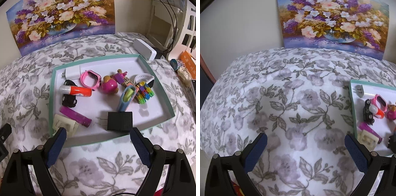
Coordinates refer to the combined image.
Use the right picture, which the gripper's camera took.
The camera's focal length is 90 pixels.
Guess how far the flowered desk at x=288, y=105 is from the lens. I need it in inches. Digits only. 10.5
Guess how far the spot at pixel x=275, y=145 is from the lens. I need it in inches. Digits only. 8.1
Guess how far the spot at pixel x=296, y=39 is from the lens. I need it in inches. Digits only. 17.6
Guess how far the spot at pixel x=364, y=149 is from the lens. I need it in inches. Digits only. 2.4
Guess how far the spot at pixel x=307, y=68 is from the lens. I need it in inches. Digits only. 13.7
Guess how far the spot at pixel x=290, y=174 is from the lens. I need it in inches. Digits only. 6.2
